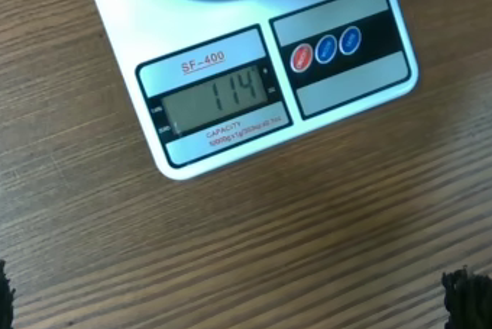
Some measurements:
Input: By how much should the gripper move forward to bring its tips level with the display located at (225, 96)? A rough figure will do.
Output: 6 inches or so.
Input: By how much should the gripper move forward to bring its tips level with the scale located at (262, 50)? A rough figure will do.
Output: 7 inches or so.
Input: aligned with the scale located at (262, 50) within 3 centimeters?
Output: yep
